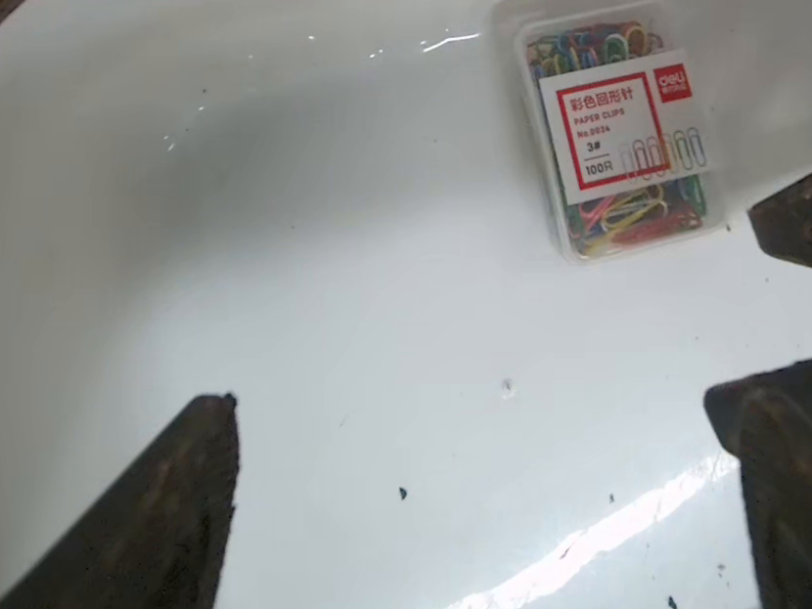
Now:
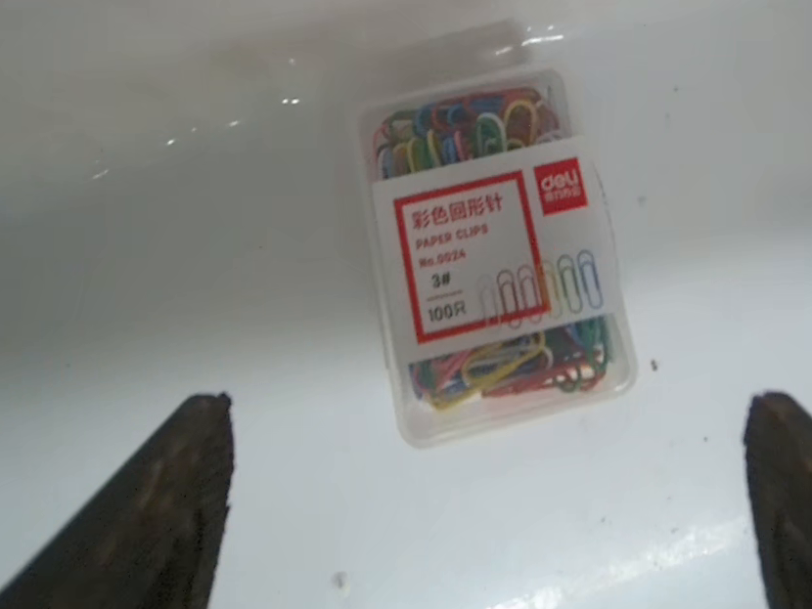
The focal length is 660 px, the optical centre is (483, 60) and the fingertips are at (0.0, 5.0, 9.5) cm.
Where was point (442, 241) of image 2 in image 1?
[592, 119]
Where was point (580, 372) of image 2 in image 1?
[687, 218]
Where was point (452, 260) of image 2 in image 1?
[600, 132]
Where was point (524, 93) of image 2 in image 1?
[634, 22]
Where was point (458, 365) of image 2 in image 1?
[600, 213]
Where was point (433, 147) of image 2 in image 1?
[576, 58]
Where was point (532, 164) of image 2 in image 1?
[652, 67]
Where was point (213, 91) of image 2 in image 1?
[402, 19]
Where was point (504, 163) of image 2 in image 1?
[632, 67]
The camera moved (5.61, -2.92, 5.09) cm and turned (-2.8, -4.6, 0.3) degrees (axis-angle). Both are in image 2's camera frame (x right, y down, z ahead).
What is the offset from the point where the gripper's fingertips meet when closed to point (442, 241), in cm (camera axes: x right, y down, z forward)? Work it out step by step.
Match in image 1: (592, 119)
Lens distortion: small
Corrected for the turn = (592, 119) rotated by (2.8, 4.6, -0.3) degrees = (647, 87)
Disparity in x = 647 - 442 = 205 px
Pixels from centre = 647 - 483 = 164 px
Depth = (focal length × move right - pixels from centre × move ahead) / disparity = (660 × 5.61 - 164 × 5.09) / 205 = (3702.6 - 834.76) / 205 = 2867.84 / 205 = 14.0 cm
Right of the camera ≈ -0.9 cm
Down from the camera ≈ 3.6 cm
From the fingertips = (right, down, depth) - fingertips = (-0.9, 3.6, 14.0) - (0.0, 5.0, 9.5) = (-0.9, -1.4, 4.5) cm
Between the fingers? no
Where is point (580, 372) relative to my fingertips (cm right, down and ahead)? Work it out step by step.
Match in image 1: (687, 218)
Lens distortion: small
Corrected for the turn = (687, 218) rotated by (2.8, 4.6, -0.3) degrees = (745, 187)
Disparity in y = 187 - 372 = -185 px
Pixels from centre = 187 - 60 = 127 px
Depth = (focal length × move down - pixels from centre × move ahead) / disparity = (660 × (-2.92) - 127 × 5.09) / (-185) = (-1927.2 - 646.43) / (-185) = -2573.63 / (-185) = 13.9 cm
Right of the camera ≈ 2.0 cm
Down from the camera ≈ 6.2 cm
From the fingertips = (right, down, depth) - fingertips = (2.0, 6.2, 13.9) - (0.0, 5.0, 9.5) = (2.0, 1.2, 4.4) cm
Between the fingers? no
